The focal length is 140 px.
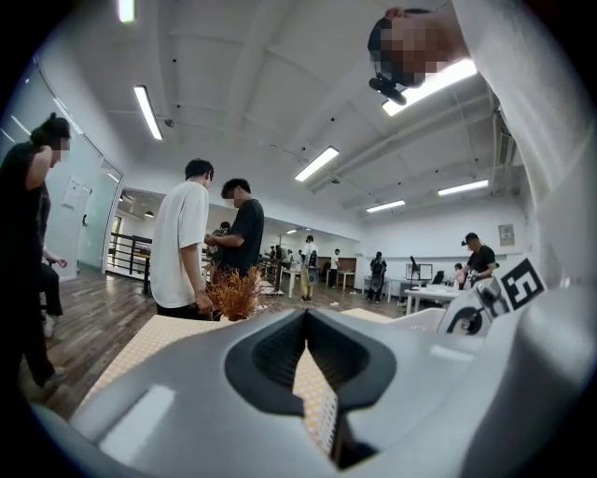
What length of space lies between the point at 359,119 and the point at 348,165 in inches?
45.09

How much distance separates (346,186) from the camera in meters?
3.958

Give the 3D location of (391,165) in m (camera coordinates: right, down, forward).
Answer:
(2.137, -1.721, 2.757)

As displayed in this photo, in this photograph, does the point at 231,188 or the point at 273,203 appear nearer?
the point at 231,188

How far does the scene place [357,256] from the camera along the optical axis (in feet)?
17.552

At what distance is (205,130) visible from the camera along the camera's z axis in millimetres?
2392

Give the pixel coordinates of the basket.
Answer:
(421, 318)

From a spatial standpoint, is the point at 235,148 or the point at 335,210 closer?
the point at 235,148

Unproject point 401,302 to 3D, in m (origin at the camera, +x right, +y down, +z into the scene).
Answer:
(2.888, 1.813, 3.313)

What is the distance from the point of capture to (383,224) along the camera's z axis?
4728 millimetres

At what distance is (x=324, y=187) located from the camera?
3957 millimetres

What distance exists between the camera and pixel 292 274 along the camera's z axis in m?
3.573

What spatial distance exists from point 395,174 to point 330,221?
2456 mm

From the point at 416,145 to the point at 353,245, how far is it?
4.117m

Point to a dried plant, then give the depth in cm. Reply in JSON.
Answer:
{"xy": [234, 293], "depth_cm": 42.7}

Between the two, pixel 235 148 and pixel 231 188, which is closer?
pixel 231 188

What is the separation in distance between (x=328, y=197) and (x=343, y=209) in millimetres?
761

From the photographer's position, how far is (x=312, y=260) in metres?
3.577

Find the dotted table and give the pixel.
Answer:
[154, 338]

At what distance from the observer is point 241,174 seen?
342.6 cm
